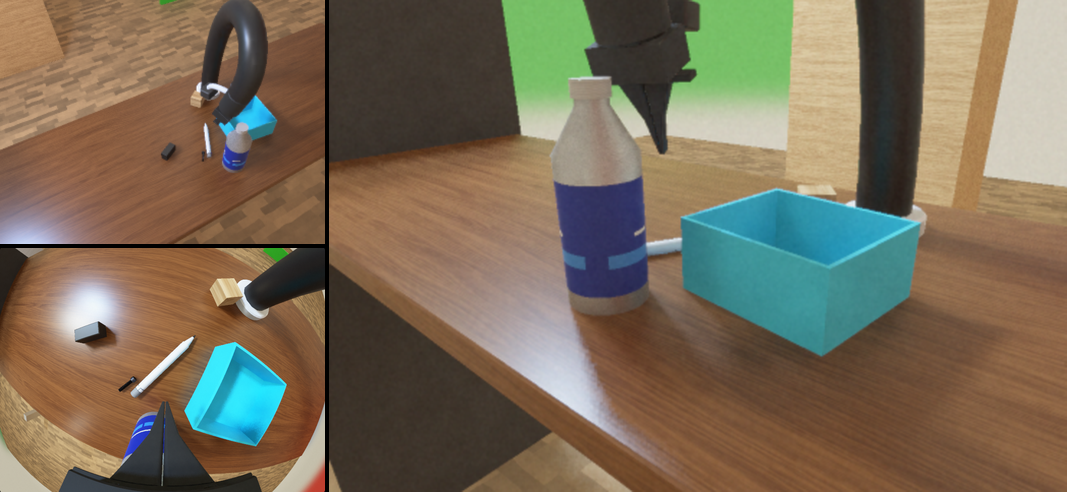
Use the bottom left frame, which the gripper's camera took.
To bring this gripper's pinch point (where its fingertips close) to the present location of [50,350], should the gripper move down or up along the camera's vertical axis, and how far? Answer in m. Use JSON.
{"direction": "up", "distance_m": 0.071}

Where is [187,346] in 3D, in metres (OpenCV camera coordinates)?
(0.039, -0.037, 0.190)

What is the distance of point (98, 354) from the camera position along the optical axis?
20.0 cm

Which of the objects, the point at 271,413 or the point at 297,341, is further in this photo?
the point at 297,341

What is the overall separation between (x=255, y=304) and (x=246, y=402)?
18.9 centimetres

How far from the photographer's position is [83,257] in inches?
7.10

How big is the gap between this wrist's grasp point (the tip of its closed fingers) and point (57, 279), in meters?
0.39

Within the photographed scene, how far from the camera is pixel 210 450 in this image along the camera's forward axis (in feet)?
0.71

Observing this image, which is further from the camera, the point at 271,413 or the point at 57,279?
the point at 57,279

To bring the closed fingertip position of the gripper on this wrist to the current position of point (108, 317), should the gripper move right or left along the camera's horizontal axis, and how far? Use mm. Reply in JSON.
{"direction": "left", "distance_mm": 98}

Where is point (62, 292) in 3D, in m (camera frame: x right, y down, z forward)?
(-0.235, -0.182, 0.187)

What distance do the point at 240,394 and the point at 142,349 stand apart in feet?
0.65

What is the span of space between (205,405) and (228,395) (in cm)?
8.9

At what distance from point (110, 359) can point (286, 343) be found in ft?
1.33

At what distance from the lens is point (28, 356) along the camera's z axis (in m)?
0.20

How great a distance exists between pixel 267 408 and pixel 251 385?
0.06m

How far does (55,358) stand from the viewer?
19.9cm

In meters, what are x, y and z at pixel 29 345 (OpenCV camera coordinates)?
(-0.352, -0.065, 0.194)

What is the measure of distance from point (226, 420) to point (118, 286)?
1.079 feet

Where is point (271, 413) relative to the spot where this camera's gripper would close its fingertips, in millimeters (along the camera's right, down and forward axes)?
(189, 47, 53)

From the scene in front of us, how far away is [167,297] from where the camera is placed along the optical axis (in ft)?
0.64

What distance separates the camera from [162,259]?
187 millimetres

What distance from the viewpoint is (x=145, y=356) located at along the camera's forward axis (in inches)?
7.94

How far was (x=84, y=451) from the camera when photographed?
3.825ft
